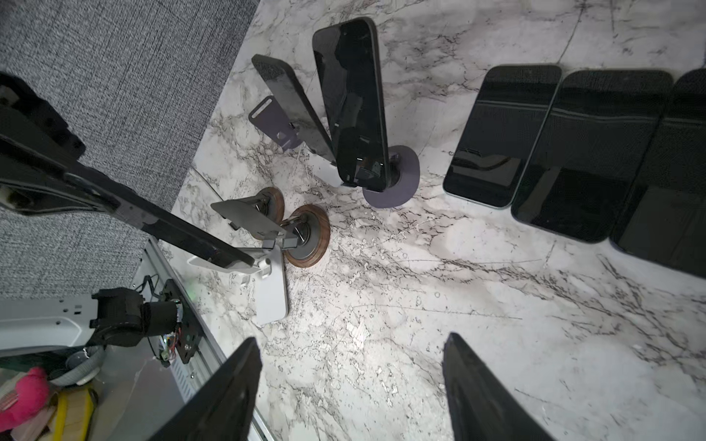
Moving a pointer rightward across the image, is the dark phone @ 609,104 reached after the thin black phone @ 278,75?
Yes.
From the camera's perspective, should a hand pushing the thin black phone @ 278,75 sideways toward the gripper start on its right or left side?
Left.
